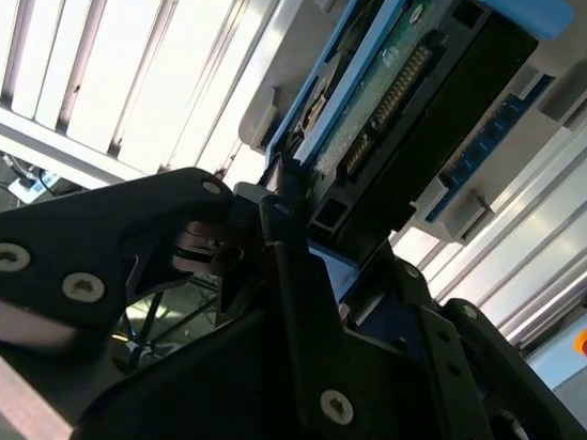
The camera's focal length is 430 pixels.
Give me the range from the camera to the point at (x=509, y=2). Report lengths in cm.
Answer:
9.0 cm
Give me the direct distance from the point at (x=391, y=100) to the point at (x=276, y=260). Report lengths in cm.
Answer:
5.2 cm
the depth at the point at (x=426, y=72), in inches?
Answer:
4.1 in
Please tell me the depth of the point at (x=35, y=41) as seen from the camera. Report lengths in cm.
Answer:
28.8 cm
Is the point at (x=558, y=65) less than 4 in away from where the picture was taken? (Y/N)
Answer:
N
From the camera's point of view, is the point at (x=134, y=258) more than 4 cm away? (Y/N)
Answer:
Y
